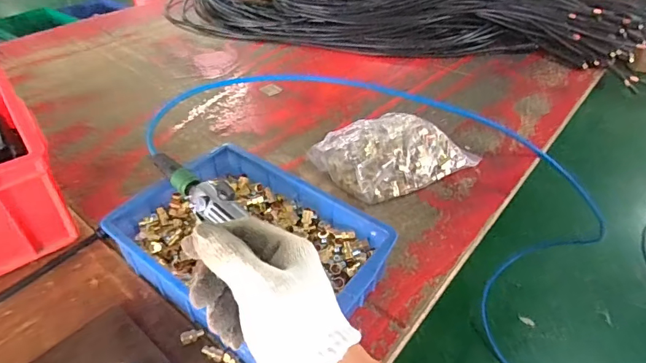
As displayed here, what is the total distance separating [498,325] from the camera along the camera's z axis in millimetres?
1332

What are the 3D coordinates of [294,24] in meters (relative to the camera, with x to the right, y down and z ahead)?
(-0.077, -0.424, 1.153)

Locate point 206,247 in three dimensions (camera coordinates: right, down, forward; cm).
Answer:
(-8.0, 4.5, 29.3)

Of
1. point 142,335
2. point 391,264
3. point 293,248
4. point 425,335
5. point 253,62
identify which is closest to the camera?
point 293,248

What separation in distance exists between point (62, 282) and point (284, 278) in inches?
15.42

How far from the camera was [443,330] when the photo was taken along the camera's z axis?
4.316 ft

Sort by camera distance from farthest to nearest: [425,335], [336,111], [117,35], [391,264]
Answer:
[425,335] → [117,35] → [336,111] → [391,264]

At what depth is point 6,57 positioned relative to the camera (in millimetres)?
1040

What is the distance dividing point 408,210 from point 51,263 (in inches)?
19.10

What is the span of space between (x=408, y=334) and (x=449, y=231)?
6.95 inches

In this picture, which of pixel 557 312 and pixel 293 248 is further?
pixel 557 312

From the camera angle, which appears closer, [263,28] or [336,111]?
[336,111]

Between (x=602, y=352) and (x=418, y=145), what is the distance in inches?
42.05

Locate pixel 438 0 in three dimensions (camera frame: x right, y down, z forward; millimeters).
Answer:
(317, -500, 1180)

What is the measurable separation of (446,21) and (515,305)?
898 mm

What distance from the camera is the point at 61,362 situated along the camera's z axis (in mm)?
428

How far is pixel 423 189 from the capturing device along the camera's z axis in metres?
0.67

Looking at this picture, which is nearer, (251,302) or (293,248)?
(251,302)

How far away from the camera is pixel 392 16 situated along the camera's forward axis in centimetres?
115.7

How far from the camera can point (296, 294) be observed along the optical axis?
0.27 metres

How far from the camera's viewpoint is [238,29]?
3.856 ft

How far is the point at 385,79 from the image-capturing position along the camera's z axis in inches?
37.75

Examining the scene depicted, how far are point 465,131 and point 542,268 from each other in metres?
0.92
